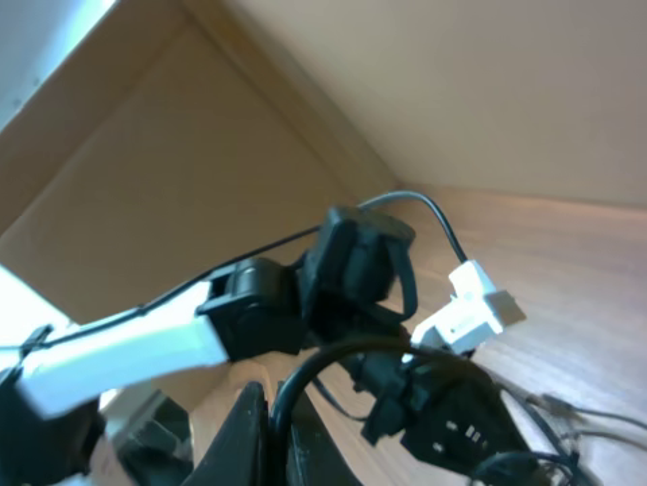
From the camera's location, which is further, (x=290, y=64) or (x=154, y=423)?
(x=154, y=423)

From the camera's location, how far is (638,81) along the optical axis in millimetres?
451

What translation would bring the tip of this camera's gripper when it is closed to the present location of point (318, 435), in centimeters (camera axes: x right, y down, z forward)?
(1.0, -0.4, -2.5)

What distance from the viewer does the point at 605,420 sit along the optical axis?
0.449 meters

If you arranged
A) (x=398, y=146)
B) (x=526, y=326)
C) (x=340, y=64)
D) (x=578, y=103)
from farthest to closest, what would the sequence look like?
(x=398, y=146) > (x=340, y=64) > (x=526, y=326) > (x=578, y=103)

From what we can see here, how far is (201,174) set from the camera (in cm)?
98.4

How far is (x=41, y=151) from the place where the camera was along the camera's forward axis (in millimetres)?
864

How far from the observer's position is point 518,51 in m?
0.520

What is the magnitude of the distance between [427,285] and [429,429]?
487mm

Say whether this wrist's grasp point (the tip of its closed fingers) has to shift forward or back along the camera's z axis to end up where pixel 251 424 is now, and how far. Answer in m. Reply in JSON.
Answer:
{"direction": "back", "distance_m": 0.023}

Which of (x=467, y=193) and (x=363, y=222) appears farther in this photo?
(x=467, y=193)

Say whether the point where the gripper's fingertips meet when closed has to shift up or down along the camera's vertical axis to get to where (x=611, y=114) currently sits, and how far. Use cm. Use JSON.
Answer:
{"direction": "up", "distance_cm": 17.4}

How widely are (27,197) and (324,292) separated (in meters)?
0.826

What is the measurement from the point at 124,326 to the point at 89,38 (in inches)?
30.42

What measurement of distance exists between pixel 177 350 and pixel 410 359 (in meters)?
0.184

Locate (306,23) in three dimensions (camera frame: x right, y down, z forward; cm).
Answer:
(-3.2, -40.1, 79.7)

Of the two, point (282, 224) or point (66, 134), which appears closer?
point (66, 134)

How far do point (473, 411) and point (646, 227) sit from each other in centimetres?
41.9

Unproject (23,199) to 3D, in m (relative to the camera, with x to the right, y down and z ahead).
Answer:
(-0.642, -0.094, 0.868)

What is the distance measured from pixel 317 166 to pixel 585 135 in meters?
0.611

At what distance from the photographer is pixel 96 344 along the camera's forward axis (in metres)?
0.348

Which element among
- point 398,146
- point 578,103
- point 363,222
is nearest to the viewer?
point 363,222

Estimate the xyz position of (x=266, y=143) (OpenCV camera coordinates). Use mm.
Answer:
(-137, -233, 1021)

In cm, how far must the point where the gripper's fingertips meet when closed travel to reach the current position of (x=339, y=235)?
25.3

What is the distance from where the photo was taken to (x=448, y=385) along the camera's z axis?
0.295m

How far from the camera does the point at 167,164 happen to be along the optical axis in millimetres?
956

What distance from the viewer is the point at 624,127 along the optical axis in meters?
0.509
